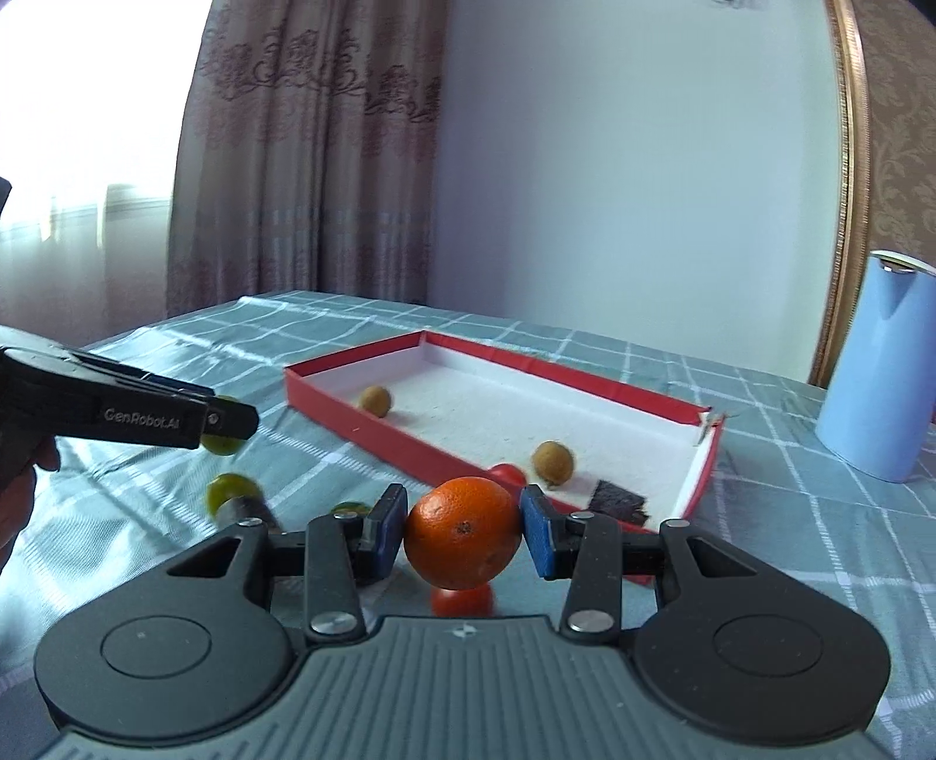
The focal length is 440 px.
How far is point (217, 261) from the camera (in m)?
0.948
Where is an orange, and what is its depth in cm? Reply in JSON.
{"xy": [463, 531], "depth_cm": 12.2}
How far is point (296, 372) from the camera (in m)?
0.362
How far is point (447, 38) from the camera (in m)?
1.160
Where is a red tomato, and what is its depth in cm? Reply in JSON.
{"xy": [472, 603], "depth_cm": 16.8}
